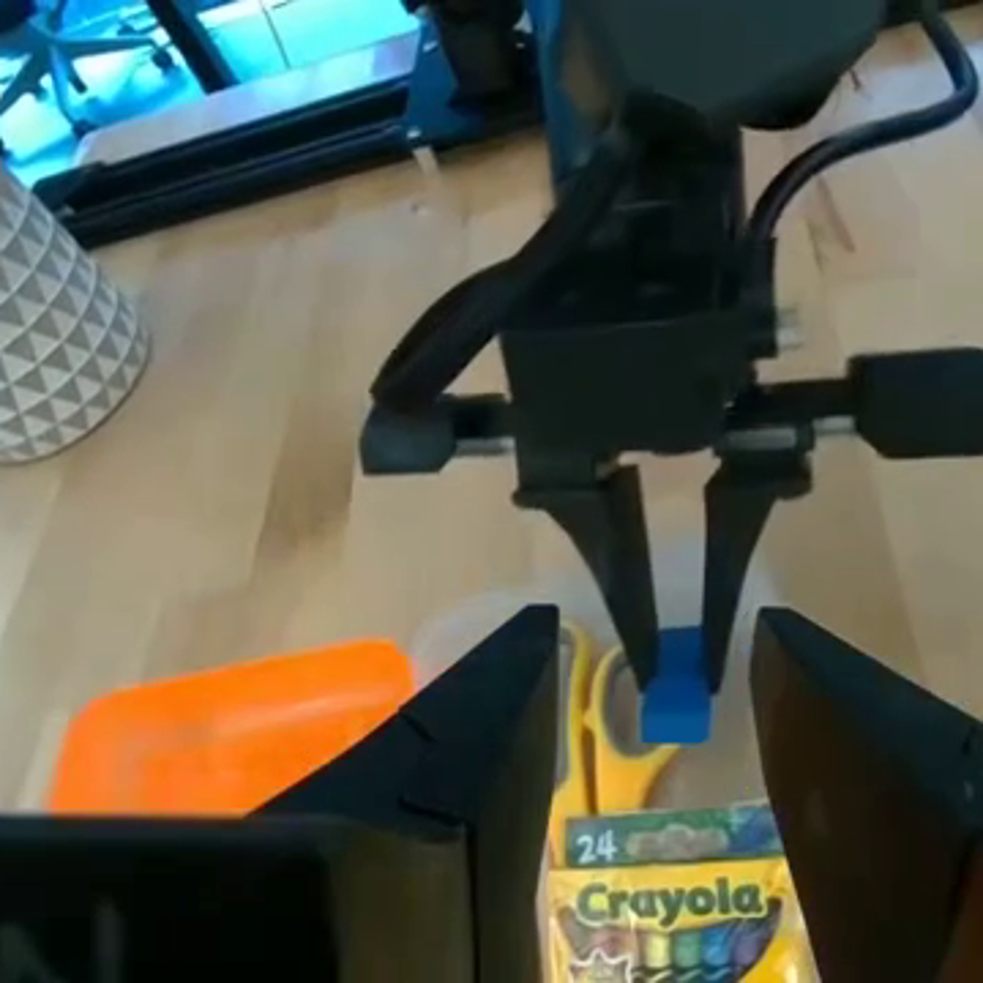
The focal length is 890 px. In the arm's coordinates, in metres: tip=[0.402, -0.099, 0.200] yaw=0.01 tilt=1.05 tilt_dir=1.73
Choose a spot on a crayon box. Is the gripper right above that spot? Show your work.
Crayon box: pixel (667, 916)
Where the gripper would land: (775, 950)
Error right in the image: about -0.028 m
Error up in the image: about 0.009 m
Image right, in the arm's axes = (cos(yaw), sin(yaw)) = (cos(0.01), sin(0.01)) = (1.000, 0.010)
Image up, in the arm's axes = (-sin(yaw), cos(yaw)) = (-0.010, 1.000)
Move = error right * image right + error up * image up = -0.028 * (1.000, 0.010) + 0.009 * (-0.010, 1.000) = (-0.028, 0.009) m
Target = tip + move = (0.402, -0.099) + (-0.028, 0.009) = (0.374, -0.090) m
Length of the move = sqrt((-0.028)^2 + 0.009^2) = 0.029 m
Lined up (within 0.02 m)? 0.029 >= 0.02, so no
